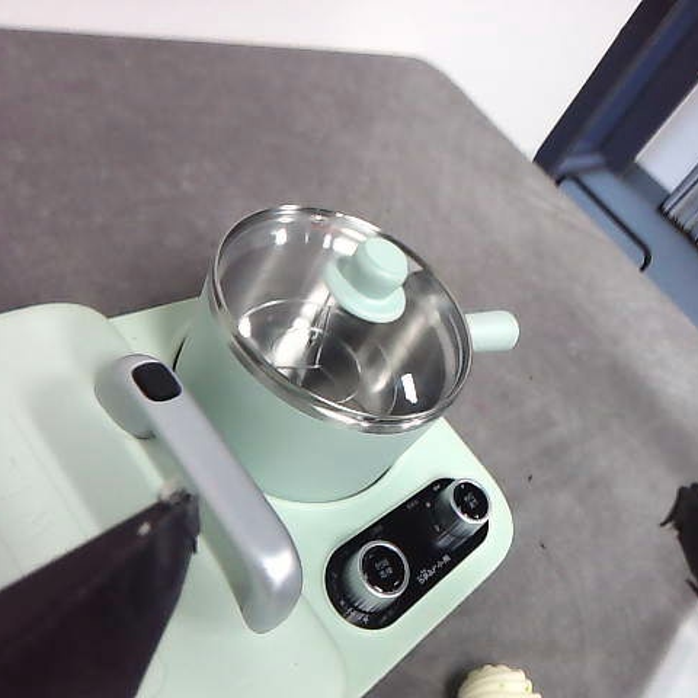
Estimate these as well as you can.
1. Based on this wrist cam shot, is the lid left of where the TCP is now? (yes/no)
Yes
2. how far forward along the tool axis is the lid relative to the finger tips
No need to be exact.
~26 centimeters
